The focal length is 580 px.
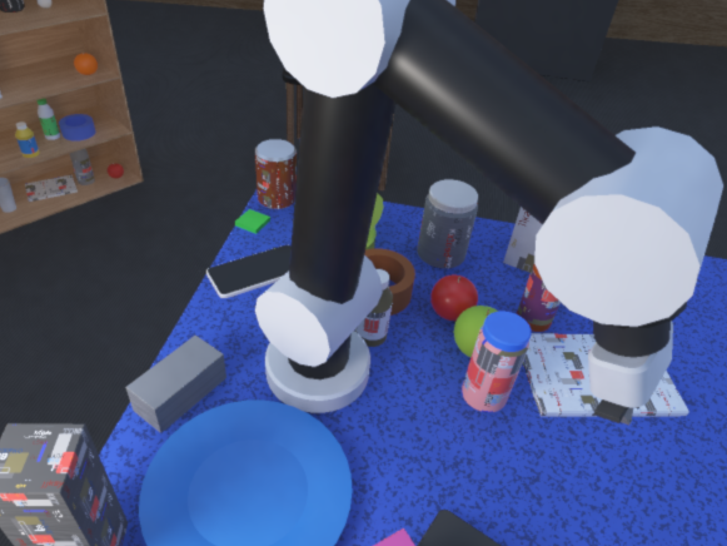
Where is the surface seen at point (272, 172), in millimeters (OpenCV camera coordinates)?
(-163, -179, 1035)

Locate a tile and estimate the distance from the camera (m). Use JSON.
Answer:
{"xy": [253, 221], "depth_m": 1.046}

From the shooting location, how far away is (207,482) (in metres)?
0.675

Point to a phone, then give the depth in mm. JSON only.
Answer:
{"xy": [249, 272], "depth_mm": 945}

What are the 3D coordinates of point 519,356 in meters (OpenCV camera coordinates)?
(0.190, 0.101, 0.708)

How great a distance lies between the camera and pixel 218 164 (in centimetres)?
248.3

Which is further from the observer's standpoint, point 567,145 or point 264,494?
point 264,494

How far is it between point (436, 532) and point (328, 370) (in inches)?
9.17

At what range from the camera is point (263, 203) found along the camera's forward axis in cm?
108.8

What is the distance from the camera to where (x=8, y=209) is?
2.117 m

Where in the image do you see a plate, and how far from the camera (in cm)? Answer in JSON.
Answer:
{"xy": [245, 495], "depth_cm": 66.7}

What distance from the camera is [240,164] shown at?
2.496 m

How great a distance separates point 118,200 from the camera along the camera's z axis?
223.8cm

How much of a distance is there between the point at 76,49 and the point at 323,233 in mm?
2047

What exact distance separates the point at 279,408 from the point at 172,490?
160 millimetres

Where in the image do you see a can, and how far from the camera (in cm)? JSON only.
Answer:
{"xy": [275, 173], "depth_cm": 103.6}

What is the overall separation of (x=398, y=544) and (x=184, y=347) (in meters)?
0.372

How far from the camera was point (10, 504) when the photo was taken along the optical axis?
467 mm

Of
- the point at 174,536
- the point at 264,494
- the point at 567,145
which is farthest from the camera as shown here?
the point at 264,494

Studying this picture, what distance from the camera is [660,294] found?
407mm

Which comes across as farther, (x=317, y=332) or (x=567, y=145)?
(x=317, y=332)
